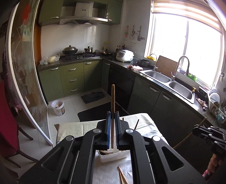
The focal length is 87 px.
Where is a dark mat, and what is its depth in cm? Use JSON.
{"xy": [92, 97], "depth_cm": 181.0}
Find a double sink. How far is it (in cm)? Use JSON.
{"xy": [168, 80], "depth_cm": 106.3}
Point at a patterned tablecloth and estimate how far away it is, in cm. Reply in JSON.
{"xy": [73, 129], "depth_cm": 42.4}
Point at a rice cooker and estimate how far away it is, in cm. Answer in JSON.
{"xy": [125, 55], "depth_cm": 139.8}
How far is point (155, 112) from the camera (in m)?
0.97
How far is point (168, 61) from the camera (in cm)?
112.2
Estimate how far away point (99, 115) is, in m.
1.44
